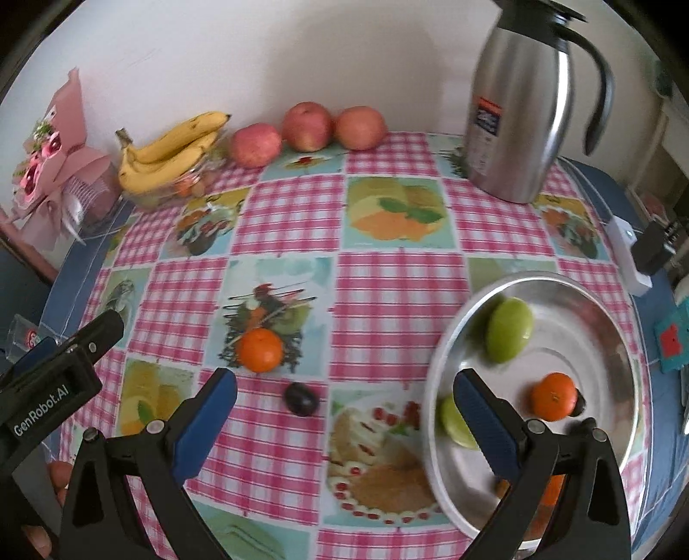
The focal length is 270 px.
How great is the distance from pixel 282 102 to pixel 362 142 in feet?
0.51

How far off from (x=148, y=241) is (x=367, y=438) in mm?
382

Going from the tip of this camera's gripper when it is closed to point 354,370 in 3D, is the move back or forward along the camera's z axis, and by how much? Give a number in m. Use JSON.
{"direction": "forward", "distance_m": 0.075}

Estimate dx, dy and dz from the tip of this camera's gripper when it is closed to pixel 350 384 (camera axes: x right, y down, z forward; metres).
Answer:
(0.005, 0.033, 0.070)

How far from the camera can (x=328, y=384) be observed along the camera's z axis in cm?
20.1

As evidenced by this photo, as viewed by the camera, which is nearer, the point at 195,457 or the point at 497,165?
the point at 195,457

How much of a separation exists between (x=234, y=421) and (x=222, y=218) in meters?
0.24

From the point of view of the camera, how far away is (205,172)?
315 millimetres

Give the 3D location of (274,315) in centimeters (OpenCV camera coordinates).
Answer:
(-6.3, 1.8, 23.4)

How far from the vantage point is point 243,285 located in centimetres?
25.3

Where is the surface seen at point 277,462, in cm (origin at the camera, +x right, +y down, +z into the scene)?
(-5.2, 13.1, 17.3)

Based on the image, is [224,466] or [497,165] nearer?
[224,466]

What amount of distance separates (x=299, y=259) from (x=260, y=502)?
0.23m

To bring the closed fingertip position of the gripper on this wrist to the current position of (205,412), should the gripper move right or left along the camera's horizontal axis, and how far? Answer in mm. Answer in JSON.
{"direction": "left", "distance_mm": 50}

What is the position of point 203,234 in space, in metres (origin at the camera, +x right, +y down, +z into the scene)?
(-0.178, -0.078, 0.295)

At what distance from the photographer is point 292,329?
0.23m

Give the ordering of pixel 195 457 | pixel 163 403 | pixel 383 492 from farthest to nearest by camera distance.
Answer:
pixel 163 403
pixel 383 492
pixel 195 457

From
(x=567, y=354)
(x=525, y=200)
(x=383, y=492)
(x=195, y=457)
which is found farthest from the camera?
(x=525, y=200)

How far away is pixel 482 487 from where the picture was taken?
143mm

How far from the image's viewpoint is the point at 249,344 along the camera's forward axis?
19.2 centimetres

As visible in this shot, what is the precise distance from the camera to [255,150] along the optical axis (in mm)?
317

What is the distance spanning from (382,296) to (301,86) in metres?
0.34

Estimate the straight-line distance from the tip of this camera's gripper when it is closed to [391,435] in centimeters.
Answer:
9.0

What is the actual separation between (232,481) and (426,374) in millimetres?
184

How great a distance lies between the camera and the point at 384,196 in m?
0.28

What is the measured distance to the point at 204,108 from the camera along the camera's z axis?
1.037 ft

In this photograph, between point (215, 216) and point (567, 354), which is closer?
point (567, 354)
